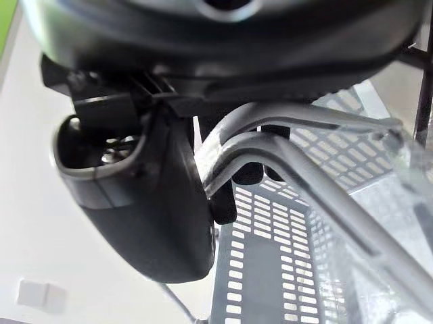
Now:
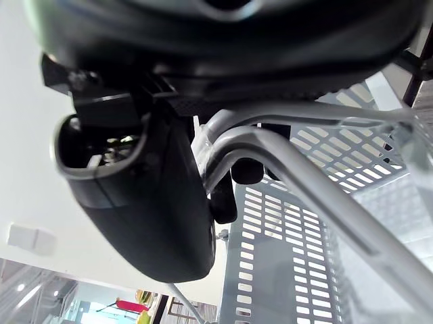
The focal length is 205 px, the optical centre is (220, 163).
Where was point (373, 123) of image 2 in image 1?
moved
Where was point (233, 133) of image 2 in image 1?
moved
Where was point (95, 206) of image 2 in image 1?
on the gripper
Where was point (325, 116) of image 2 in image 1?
moved
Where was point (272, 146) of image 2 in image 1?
moved
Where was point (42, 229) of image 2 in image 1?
[52, 282]
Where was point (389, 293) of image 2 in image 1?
out of view
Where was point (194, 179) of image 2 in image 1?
on the gripper
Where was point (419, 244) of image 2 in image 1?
out of view
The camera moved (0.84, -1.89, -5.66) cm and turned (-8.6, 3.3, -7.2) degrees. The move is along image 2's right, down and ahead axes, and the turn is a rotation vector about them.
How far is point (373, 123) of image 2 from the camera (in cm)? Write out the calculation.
In image 1: it moved, so can't triangulate
Depth ≈ 10.7 cm
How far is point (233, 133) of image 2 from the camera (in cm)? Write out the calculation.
In image 1: it moved, so can't triangulate
Depth ≈ 7.5 cm
